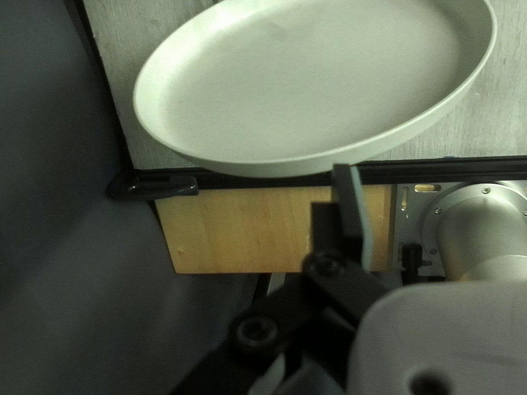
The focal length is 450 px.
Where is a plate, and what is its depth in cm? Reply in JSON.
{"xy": [321, 70], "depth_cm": 33.7}
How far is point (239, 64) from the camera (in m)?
0.362
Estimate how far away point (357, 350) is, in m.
0.074
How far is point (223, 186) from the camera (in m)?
0.523
